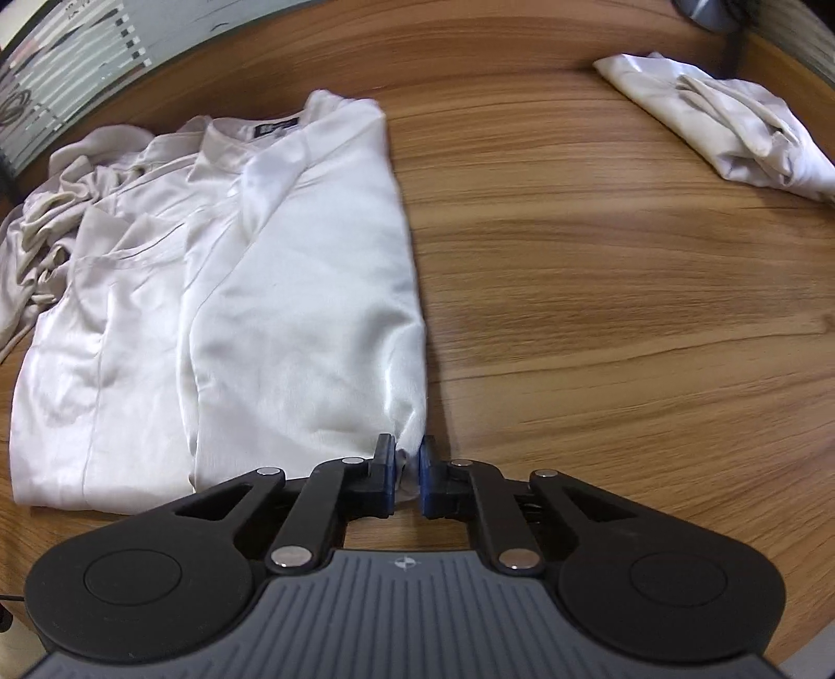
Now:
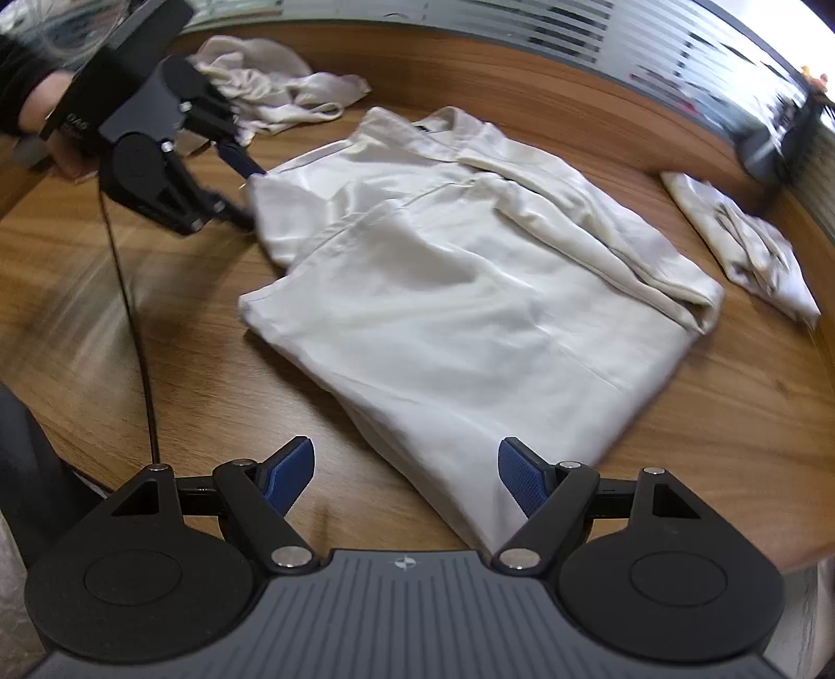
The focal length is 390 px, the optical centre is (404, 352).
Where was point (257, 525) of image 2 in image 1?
on the gripper
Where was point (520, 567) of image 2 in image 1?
on the gripper
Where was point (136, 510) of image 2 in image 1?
on the gripper
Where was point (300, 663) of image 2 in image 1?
on the gripper
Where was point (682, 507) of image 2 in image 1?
on the gripper
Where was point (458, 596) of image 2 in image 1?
on the gripper
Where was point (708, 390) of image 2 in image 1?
[722, 394]
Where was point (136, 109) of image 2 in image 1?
out of view
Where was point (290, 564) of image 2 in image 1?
on the gripper
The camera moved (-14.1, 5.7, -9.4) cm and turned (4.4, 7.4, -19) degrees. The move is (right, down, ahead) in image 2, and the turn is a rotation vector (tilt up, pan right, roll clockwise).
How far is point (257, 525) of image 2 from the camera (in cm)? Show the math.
In image 1: it moves with the camera, so can't triangulate
Depth ≈ 6.3 cm
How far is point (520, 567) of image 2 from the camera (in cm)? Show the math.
In image 1: it moves with the camera, so can't triangulate
Depth ≈ 5.4 cm
